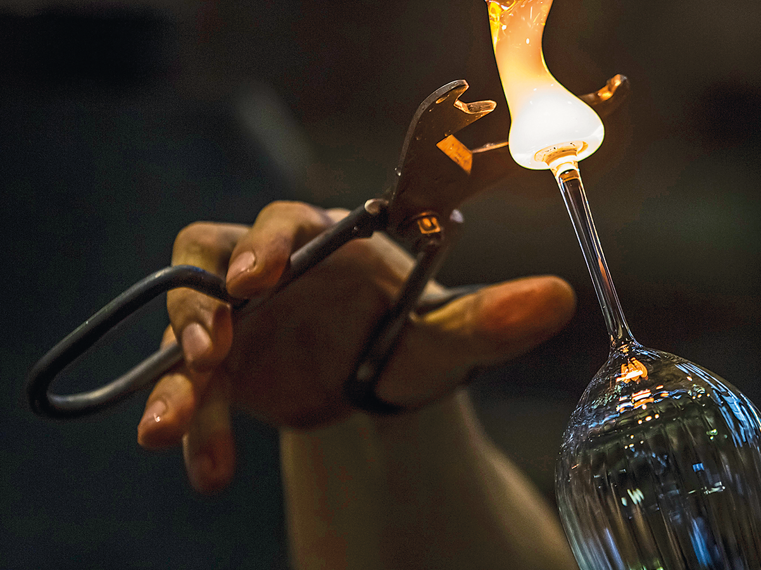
Q1. How far does the glass stem at [593, 252] sit from the molten glass at [526, 60]?
A. 4.1 cm B. 5.9 cm
A1. B

Q2. If you measured straight from point [434, 220] to the metal tool at [389, 214] with a ruler, what would you get? Give it in cm.
A2. 1.6 cm.

Q3. The molten glass at [526, 60] — depth?
A. 46.7 cm B. 142.1 cm C. 81.5 cm D. 26.8 cm
A3. D

Q4. Work out how far the glass stem is from the camera's viewpoint.
A. 73.6 cm B. 44.1 cm C. 26.4 cm D. 15.8 cm
A4. C

